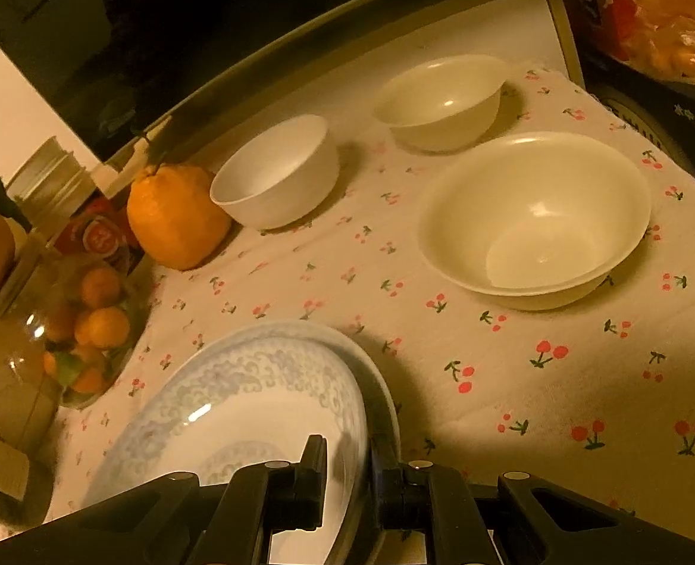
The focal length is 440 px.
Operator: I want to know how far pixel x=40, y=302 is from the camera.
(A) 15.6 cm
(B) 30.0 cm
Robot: (B) 30.0 cm
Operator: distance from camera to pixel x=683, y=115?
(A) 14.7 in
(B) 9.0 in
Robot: (A) 14.7 in
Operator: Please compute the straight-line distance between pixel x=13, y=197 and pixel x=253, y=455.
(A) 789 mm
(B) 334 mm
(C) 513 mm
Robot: (B) 334 mm
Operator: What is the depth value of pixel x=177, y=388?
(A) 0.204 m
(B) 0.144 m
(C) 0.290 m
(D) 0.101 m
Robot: (A) 0.204 m
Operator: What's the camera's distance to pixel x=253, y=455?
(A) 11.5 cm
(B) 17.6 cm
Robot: (B) 17.6 cm
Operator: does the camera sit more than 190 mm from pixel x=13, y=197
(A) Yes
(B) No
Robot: (A) Yes
